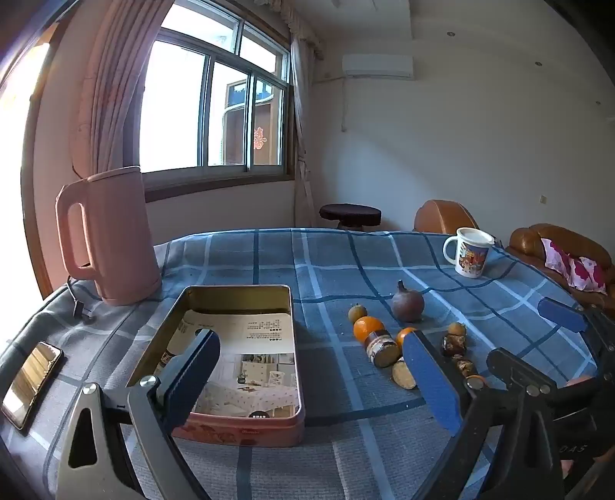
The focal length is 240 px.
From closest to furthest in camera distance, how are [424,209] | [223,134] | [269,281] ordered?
1. [269,281]
2. [223,134]
3. [424,209]

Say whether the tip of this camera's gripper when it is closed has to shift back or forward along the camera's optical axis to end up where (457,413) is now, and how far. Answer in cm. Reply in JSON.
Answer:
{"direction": "back", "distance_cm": 7.3}

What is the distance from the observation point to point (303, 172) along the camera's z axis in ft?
7.897

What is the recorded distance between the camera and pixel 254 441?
14.0 cm

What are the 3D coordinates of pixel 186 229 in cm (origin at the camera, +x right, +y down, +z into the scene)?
(-73.1, -21.3, 126.1)

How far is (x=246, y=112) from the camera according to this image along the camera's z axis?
1609 millimetres

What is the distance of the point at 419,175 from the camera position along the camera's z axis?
87.04 inches

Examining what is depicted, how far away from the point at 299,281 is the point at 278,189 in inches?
77.35

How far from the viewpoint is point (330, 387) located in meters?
0.211

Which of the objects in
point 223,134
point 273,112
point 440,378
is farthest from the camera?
point 273,112

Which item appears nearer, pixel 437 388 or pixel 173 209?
pixel 437 388

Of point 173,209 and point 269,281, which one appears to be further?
point 173,209

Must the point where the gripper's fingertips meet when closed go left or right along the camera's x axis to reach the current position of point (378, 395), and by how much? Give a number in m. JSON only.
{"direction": "right", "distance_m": 0.067}

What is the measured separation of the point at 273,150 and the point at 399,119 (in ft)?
4.582

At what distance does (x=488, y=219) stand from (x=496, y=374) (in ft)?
9.052

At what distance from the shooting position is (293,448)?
147mm

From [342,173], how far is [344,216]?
70.3cm

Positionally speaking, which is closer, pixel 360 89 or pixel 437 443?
pixel 437 443

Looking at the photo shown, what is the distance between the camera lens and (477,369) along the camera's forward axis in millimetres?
208

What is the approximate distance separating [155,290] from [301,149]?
2.334m

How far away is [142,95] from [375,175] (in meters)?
2.300

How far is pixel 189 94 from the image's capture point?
1.061 meters

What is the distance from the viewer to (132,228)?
30.9 cm

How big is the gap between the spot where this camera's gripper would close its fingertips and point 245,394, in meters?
0.125

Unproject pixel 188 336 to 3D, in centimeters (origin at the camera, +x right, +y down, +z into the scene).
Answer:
(-15.1, 9.0, 26.0)

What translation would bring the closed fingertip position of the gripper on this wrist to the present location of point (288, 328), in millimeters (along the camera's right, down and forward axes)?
(-26, 46, 164)

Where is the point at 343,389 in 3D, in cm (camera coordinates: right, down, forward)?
(3.3, 12.1, 20.7)
